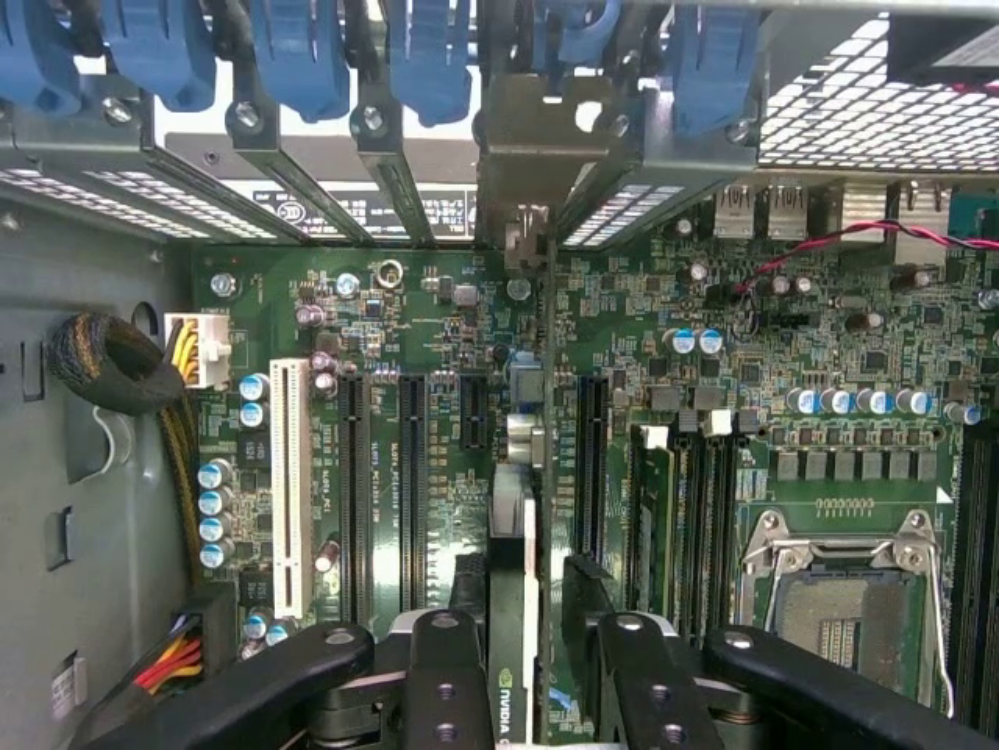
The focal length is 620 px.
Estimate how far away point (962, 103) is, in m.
0.120
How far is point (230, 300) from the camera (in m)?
0.207
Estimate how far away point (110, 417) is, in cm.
16.6
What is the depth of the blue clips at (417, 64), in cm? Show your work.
Actual size ≈ 1.1 cm
Endpoints: (389, 64), (467, 64)
Apparent size = 467 - 389 = 78 px
Depth = focal length · actual size / apparent size = 620 · 1.1 / 78 = 8.7 cm
